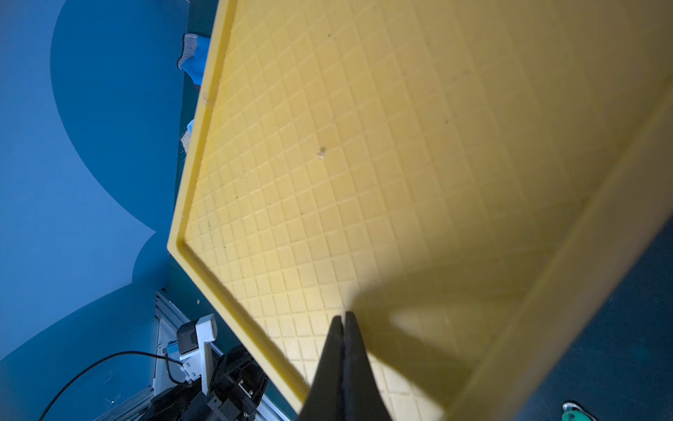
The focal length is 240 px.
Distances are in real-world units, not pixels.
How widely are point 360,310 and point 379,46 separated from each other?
0.095m

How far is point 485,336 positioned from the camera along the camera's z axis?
76 mm

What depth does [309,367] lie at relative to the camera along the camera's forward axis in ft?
0.371

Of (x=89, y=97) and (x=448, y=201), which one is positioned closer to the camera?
(x=448, y=201)

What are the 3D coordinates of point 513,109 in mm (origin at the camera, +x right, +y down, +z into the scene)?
(49, -24, 65)

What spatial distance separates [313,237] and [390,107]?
5.9 cm

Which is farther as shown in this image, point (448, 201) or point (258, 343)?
point (258, 343)

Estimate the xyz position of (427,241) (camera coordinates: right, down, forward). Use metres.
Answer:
(0.032, 0.012, 0.082)

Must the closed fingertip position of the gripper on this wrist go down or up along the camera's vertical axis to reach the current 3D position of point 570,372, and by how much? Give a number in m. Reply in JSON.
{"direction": "down", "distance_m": 0.100}

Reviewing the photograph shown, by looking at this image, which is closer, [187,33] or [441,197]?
[441,197]

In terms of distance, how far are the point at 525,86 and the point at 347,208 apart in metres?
0.065

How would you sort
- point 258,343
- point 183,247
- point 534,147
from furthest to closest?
point 183,247 > point 258,343 > point 534,147

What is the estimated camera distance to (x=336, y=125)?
96 millimetres

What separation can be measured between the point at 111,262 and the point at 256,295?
640 mm

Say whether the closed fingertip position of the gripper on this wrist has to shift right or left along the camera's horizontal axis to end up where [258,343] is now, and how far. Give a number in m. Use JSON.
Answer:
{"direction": "left", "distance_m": 0.041}

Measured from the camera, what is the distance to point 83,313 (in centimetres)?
53.0

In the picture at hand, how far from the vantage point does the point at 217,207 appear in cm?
14.2

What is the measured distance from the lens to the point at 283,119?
0.363ft

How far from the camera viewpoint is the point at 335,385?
0.214 feet

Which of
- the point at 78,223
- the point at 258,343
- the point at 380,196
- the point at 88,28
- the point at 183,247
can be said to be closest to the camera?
the point at 380,196

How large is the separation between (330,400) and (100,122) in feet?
2.139

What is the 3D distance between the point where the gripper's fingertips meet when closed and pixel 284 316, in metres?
0.035

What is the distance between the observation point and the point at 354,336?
0.275ft

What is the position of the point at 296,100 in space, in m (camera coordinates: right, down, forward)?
(-0.017, -0.043, 0.106)

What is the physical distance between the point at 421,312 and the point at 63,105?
0.656 m

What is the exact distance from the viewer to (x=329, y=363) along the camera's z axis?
73 millimetres

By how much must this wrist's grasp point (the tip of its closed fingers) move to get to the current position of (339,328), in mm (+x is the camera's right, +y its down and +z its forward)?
(1, -7, -5)
